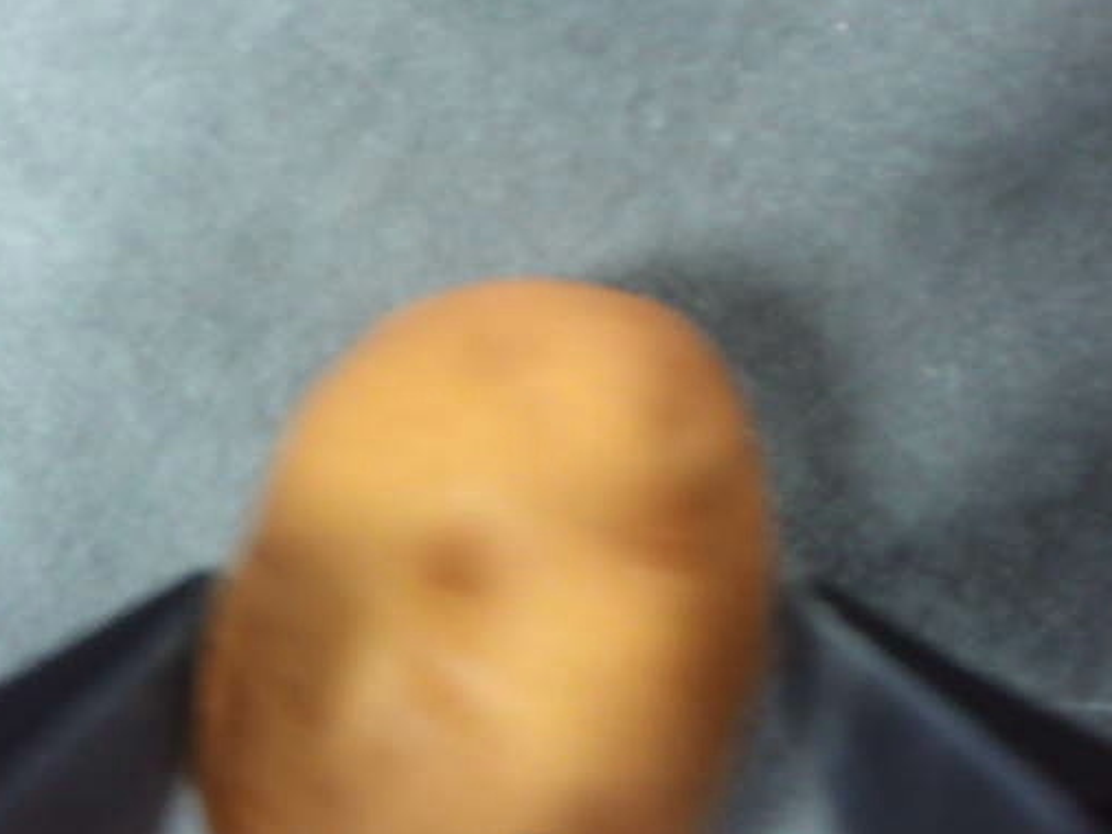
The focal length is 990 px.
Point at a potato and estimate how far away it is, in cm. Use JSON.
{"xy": [485, 628], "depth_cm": 8.6}
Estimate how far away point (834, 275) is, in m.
0.13
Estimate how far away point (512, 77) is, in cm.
14.6
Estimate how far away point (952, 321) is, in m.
0.13
